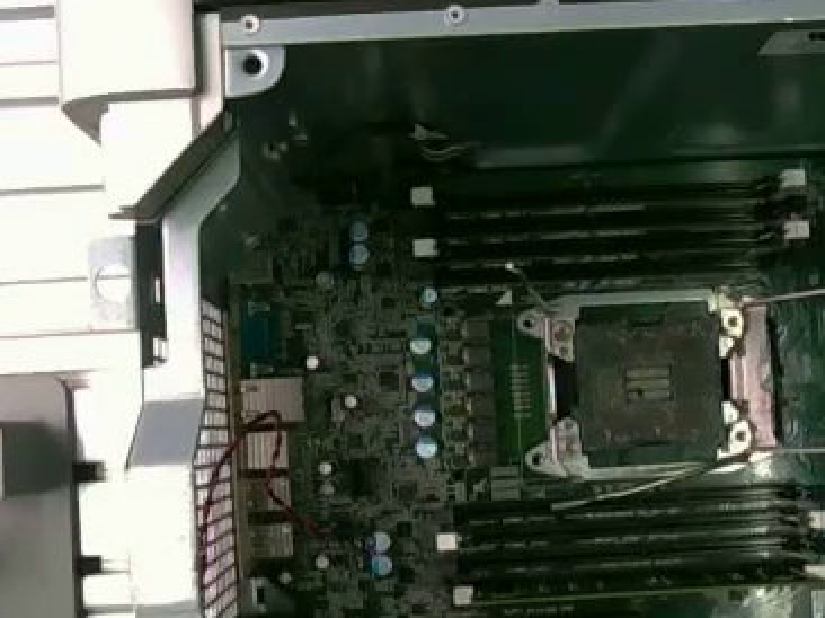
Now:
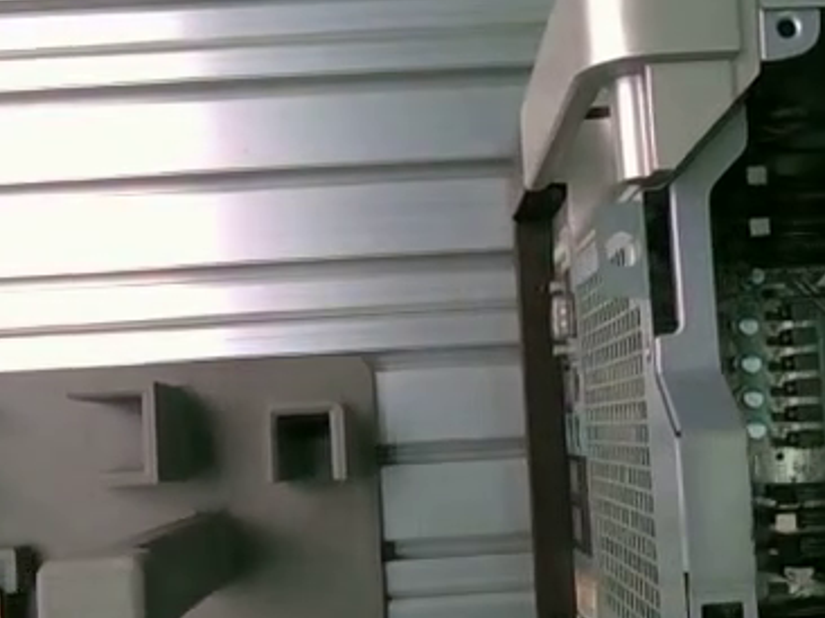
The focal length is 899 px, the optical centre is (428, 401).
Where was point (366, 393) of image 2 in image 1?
[58, 412]
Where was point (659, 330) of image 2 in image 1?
[149, 362]
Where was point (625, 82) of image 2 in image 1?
[103, 119]
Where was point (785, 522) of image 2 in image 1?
[446, 541]
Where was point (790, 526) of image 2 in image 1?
[450, 545]
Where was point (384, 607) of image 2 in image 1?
out of view
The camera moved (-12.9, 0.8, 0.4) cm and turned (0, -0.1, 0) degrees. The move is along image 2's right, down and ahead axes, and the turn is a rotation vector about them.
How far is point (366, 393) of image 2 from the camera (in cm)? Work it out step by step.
Match in image 1: (58, 412)
Lens distortion: small
Corrected for the turn = (58, 412) rotated by (0, 0.1, 0) degrees = (60, 412)
Parallax in x = 60 - 366 = -306 px
Pixels from centre = 60 - 428 = -368 px
Depth = (focal length · move right - pixels from centre · move ahead) / parallax = (899 · (-12.9) - (-368) · 0.4) / (-306) = (-11597.1 - (-147.2)) / (-306) = -11449.9 / (-306) = 37.4 cm
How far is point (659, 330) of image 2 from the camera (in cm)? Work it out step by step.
Match in image 1: (149, 362)
Lens distortion: small
Corrected for the turn = (149, 362) rotated by (0, 0.1, 0) degrees = (151, 362)
Parallax in x = 151 - 659 = -508 px
Pixels from centre = 151 - 428 = -277 px
Depth = (focal length · move right - pixels from centre · move ahead) / parallax = (899 · (-12.9) - (-277) · 0.4) / (-508) = (-11597.1 - (-110.8)) / (-508) = -11486.3 / (-508) = 22.6 cm
